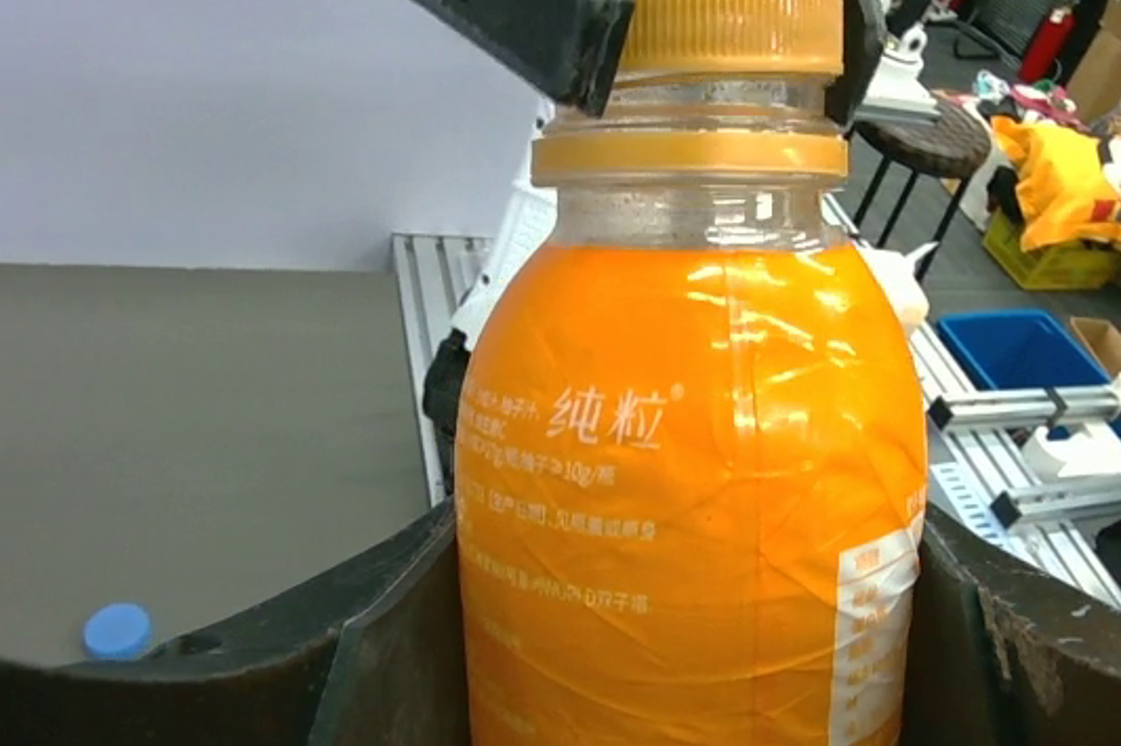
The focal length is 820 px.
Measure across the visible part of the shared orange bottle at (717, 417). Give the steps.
Actual span ≈ 5.5 cm
Opposite edges: (461, 417), (922, 417)
Span in the image = 922 − 461 = 461 px
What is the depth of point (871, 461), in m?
0.090
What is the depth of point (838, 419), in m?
0.088
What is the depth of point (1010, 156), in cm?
267.3
